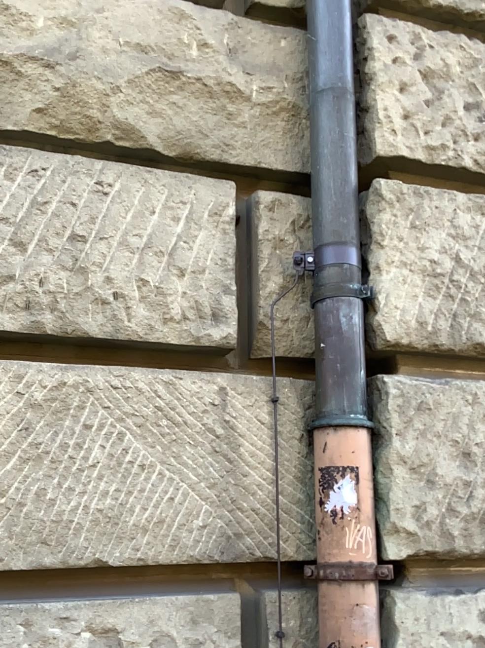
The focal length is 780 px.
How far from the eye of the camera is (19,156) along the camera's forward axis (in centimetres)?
184

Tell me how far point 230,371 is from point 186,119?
660 mm

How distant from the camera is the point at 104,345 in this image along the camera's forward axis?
6.25ft

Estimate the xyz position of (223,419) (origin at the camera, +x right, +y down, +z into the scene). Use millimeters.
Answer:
(-46, 224, 1831)

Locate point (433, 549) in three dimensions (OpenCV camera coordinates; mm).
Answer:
(445, 522, 1791)

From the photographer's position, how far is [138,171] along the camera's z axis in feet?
6.37

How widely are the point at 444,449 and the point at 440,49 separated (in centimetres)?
113

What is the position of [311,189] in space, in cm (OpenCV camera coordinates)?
(18, -34, 202)

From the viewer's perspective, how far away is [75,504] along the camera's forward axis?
5.49 ft

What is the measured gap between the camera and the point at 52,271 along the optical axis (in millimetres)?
1775

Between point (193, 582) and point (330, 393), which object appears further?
point (330, 393)

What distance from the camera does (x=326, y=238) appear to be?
198cm

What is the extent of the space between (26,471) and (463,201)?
130 centimetres

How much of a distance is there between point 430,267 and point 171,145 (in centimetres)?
73

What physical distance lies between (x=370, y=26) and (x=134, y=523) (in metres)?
1.44

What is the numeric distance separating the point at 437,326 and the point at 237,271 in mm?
523

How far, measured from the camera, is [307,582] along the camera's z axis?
1818 millimetres

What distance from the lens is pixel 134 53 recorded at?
2.02m

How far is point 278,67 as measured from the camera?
2.19 m
